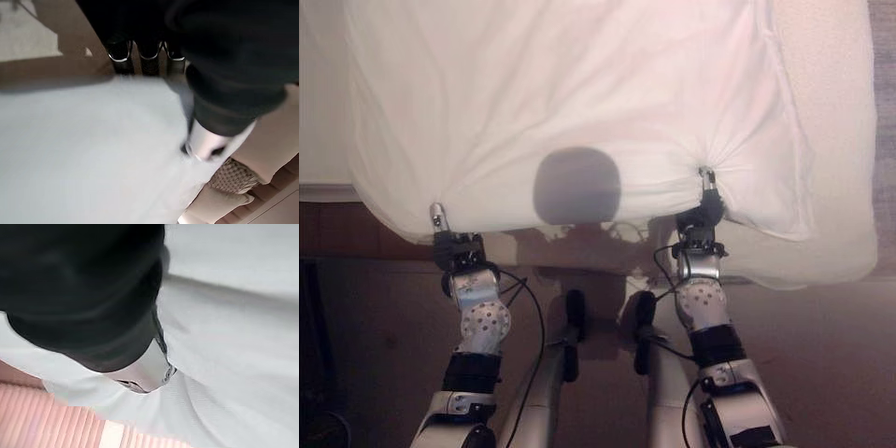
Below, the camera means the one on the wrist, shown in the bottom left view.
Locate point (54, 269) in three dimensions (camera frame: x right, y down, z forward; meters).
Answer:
(-0.036, -0.025, 0.114)

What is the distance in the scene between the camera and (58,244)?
10.7 cm

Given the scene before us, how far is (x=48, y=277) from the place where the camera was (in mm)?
117

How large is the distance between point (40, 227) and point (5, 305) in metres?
0.046

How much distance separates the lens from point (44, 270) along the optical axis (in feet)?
0.376

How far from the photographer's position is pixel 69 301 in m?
0.123

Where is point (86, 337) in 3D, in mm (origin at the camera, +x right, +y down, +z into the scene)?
(-30, 1, 134)

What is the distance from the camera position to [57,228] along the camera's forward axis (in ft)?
0.342

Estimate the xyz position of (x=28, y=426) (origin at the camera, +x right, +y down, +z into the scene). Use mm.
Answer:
(-689, 521, 1565)

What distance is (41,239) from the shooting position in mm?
105

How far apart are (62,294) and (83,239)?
25 millimetres

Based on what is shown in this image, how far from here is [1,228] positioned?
0.331 ft

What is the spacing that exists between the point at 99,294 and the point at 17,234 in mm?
35

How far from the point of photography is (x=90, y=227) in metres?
0.110

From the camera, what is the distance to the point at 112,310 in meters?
0.130
